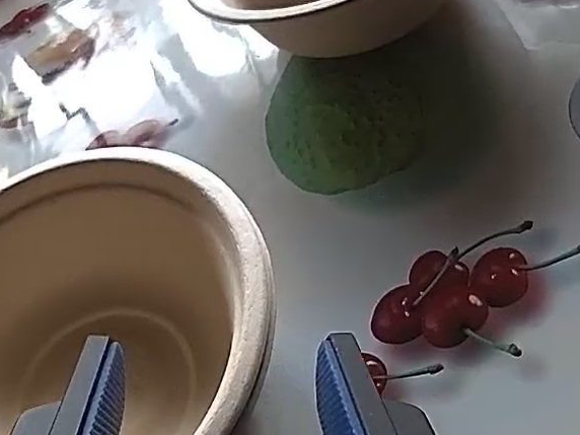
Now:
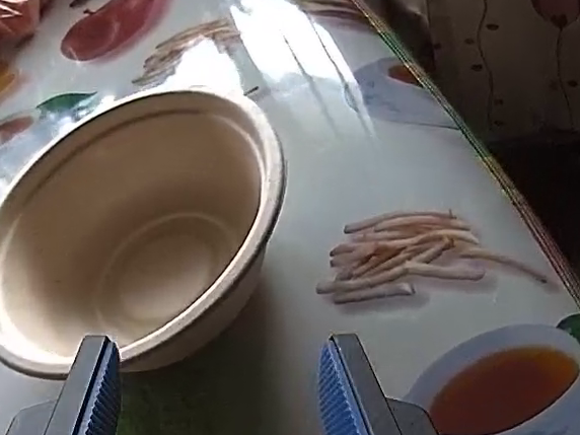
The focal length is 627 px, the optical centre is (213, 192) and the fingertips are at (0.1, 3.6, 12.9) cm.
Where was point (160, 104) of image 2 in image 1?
out of view
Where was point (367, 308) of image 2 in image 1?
[550, 3]
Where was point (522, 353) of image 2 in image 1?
out of view
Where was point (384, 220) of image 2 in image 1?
out of view
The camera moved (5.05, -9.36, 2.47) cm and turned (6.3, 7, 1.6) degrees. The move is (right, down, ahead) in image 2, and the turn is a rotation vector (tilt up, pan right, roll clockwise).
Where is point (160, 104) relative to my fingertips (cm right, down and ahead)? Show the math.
In image 1: out of view, so can't triangulate
Depth by eye ≈ 26.3 cm
Right of the camera = (x - centre x) · depth / focal length = (160 - 213) · 26.3 / 627 = -2.2 cm
Down from the camera = (y - centre y) · depth / focal length = (104 - 192) · 26.3 / 627 = -3.7 cm
From the fingertips = (right, down, depth) - fingertips = (-2.2, -3.7, 26.3) - (0.1, 3.6, 12.9) = (-2.3, -7.3, 13.4) cm
Between the fingers? no
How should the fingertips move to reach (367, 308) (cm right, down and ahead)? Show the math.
In image 1: (550, 3)
Lens distortion: too large to triangulate
Depth by eye ≈ 21.1 cm
Right of the camera ≈ 5.4 cm
Down from the camera ≈ 4.0 cm
From the fingertips = (right, down, depth) - fingertips = (5.4, 4.0, 21.1) - (0.1, 3.6, 12.9) = (5.3, 0.4, 8.2) cm
Between the fingers? no
